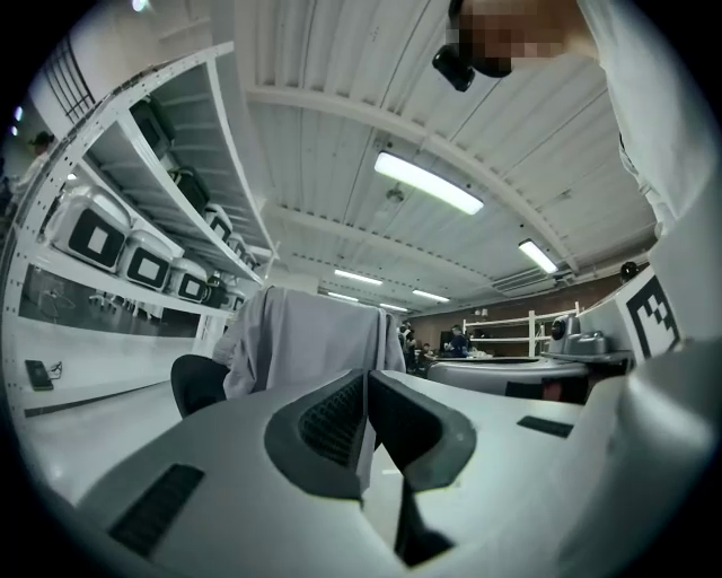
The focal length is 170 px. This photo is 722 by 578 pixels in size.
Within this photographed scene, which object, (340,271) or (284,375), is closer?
(284,375)

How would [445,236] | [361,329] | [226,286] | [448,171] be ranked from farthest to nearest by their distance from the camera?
[445,236] > [448,171] > [226,286] > [361,329]

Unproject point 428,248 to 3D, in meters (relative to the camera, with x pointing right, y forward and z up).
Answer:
(1.270, 3.146, 0.748)

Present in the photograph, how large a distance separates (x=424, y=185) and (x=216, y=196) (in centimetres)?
184.0

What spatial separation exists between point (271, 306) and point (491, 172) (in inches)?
88.08

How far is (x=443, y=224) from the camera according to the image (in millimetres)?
2397

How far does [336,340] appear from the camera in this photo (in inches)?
9.77

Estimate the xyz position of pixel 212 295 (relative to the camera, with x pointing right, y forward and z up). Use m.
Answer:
(-1.195, 1.099, -0.063)

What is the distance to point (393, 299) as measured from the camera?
4366 mm

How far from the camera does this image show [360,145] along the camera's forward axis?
4.885ft

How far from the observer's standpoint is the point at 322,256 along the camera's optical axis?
4.202m

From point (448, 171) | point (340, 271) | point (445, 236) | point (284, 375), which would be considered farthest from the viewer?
point (340, 271)

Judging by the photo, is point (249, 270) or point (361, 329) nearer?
point (361, 329)

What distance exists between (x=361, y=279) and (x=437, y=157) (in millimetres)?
2943

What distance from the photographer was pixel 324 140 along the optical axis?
58.11 inches

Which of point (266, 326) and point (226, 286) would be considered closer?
point (266, 326)

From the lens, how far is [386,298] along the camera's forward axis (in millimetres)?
4367

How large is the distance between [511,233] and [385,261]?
247.4 centimetres

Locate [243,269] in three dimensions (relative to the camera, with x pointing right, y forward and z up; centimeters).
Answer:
(-106.8, 133.6, 16.2)

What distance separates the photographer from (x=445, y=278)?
12.712 ft

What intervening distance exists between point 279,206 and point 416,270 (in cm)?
312.8

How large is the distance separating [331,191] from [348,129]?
3.123 feet

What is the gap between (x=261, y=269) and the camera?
6.144 ft
